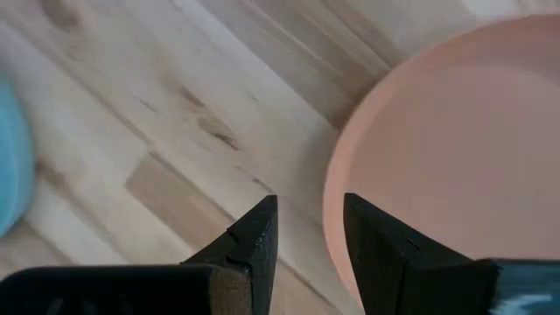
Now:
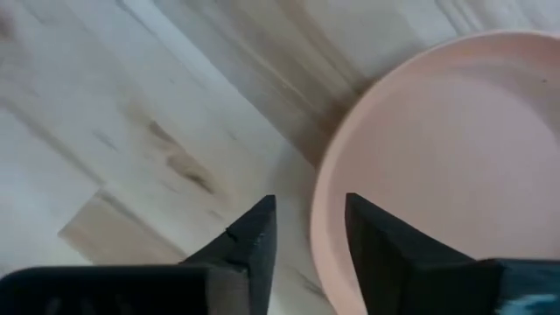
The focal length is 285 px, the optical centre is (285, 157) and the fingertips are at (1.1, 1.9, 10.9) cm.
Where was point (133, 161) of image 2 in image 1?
[171, 123]
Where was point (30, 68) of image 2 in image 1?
[89, 47]
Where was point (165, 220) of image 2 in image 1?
[201, 174]
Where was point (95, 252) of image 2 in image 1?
[152, 202]
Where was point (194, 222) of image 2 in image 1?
[225, 177]
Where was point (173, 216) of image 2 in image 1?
[207, 171]
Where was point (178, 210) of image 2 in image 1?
[211, 166]
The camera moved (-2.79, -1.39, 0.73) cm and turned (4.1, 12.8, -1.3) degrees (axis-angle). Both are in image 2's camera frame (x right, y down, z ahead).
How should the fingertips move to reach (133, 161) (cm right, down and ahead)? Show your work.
In image 1: (171, 123)
Lens distortion: small
Without the rotation = (171, 123) rotated by (-4.1, -12.8, 1.3) degrees = (90, 137)
Shift in x = 90 − 133 = -43 px
Pixels from centre = 90 − 285 = -195 px
Depth = (focal length × move right − pixels from centre × move ahead) / shift = (285 × (-2.79) − (-195) × 0.73) / (-43) = (-795.15 − (-142.35)) / (-43) = -652.8 / (-43) = 15.2 cm
Right of the camera = (x − centre x) × depth / focal length = (133 − 285) × 15.2 / 285 = -8.1 cm
Down from the camera = (y − centre y) × depth / focal length = (161 − 157) × 15.2 / 285 = 0.2 cm
Offset = (right, down, depth) − fingertips = (-8.1, 0.2, 15.2) − (1.1, 1.9, 10.9) = (-9.2, -1.7, 4.3) cm
Between the fingers? no
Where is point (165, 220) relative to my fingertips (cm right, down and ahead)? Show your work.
In image 1: (201, 174)
Lens distortion: small
Without the rotation = (201, 174) rotated by (-4.1, -12.8, 1.3) degrees = (124, 195)
Shift in x = 124 − 165 = -41 px
Pixels from centre = 124 − 285 = -161 px
Depth = (focal length × move right − pixels from centre × move ahead) / shift = (285 × (-2.79) − (-161) × 0.73) / (-41) = (-795.15 − (-117.53)) / (-41) = -677.62 / (-41) = 16.5 cm
Right of the camera = (x − centre x) × depth / focal length = (165 − 285) × 16.5 / 285 = -6.9 cm
Down from the camera = (y − centre y) × depth / focal length = (220 − 157) × 16.5 / 285 = 3.6 cm
Offset = (right, down, depth) − fingertips = (-6.9, 3.6, 16.5) − (1.1, 1.9, 10.9) = (-8.0, 1.7, 5.6) cm
Between the fingers? no
